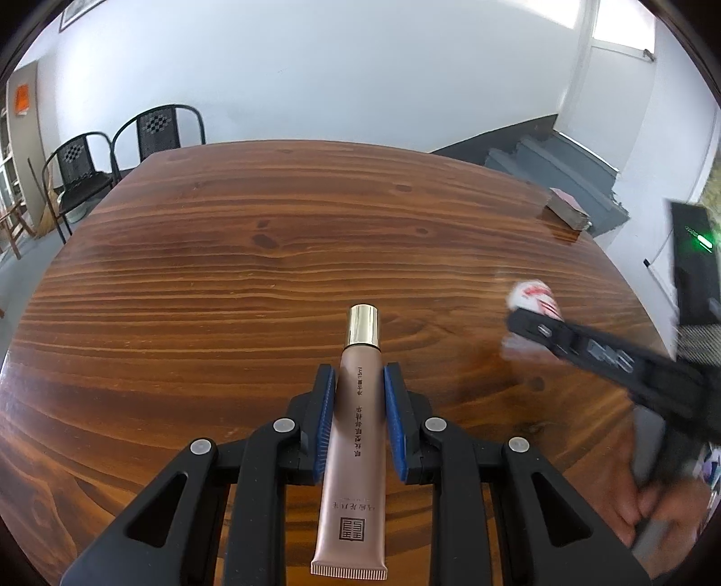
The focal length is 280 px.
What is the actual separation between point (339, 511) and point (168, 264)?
250mm

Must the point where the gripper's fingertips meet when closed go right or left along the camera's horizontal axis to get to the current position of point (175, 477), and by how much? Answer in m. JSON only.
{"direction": "left", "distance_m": 0.045}

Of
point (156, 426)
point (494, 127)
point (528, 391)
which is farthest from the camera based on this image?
point (494, 127)

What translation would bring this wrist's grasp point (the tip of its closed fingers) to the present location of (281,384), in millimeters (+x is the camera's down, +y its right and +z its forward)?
(19, -47, 36)

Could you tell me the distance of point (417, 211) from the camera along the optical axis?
0.337 meters

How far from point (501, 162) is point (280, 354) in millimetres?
1853

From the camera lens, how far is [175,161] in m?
0.381

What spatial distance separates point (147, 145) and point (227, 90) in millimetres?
575

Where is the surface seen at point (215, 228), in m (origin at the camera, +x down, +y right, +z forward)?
(-0.077, -0.149, 0.261)

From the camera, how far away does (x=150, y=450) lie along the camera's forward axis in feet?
0.383

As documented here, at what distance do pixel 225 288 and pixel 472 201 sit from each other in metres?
0.381

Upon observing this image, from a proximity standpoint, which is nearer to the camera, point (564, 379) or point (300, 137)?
point (564, 379)

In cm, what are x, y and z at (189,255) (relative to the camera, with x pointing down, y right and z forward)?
(-4.4, -16.0, 22.9)

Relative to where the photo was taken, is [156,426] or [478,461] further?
[156,426]

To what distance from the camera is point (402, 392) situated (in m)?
0.092

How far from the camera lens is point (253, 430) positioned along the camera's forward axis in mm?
143

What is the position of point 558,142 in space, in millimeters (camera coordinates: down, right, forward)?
(-1128, 1446, 1329)

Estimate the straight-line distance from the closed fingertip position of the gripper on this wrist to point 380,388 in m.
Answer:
0.024

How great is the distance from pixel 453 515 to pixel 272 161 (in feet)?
1.547

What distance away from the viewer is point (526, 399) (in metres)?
0.179

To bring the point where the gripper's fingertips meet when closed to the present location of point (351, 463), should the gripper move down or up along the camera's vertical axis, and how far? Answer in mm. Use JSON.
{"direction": "down", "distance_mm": 22}

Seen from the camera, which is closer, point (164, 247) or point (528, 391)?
point (528, 391)

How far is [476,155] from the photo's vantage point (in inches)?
62.92

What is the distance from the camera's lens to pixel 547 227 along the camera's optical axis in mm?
407

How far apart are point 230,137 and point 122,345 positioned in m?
1.726

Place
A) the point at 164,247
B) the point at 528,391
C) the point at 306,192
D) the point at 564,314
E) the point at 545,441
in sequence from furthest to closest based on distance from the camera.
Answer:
the point at 306,192 → the point at 564,314 → the point at 164,247 → the point at 528,391 → the point at 545,441

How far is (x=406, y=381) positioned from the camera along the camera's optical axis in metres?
0.181
